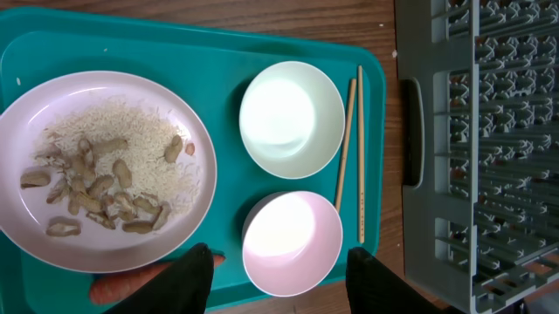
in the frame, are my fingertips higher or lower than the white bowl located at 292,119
Lower.
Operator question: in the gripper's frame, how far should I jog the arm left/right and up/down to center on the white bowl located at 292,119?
1.4 centimeters to the right; 3.5 centimeters down.
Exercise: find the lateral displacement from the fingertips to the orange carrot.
15.6 centimeters to the left.
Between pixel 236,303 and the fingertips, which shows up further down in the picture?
Pixel 236,303.
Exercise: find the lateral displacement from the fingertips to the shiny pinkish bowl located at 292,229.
1.5 centimeters to the right.
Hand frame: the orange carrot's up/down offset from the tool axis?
15.4 centimeters down.
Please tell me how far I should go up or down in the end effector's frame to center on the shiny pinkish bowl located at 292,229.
16.4 centimeters down.
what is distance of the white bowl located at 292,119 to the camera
Roughly 33.6 centimeters.
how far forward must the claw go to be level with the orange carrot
Roughly 11.2 centimeters.
